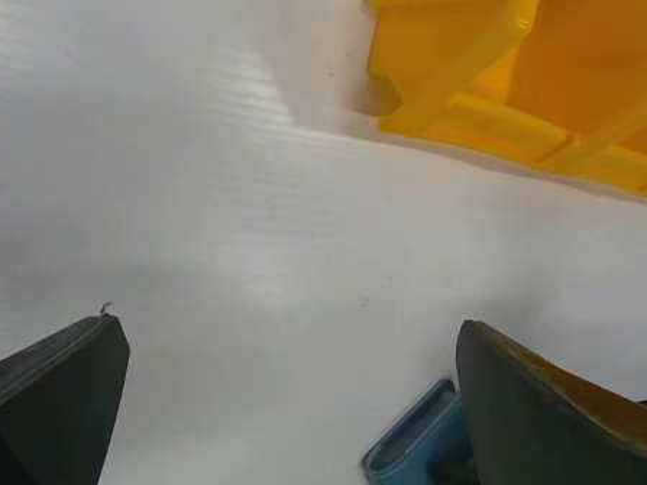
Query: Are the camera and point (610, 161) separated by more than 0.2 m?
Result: yes
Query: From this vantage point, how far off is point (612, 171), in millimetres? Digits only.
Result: 346
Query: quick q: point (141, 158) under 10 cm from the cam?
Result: no
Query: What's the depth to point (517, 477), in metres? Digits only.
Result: 0.105
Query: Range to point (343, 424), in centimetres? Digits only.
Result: 30.8
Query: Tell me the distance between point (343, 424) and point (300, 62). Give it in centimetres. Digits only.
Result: 17.3
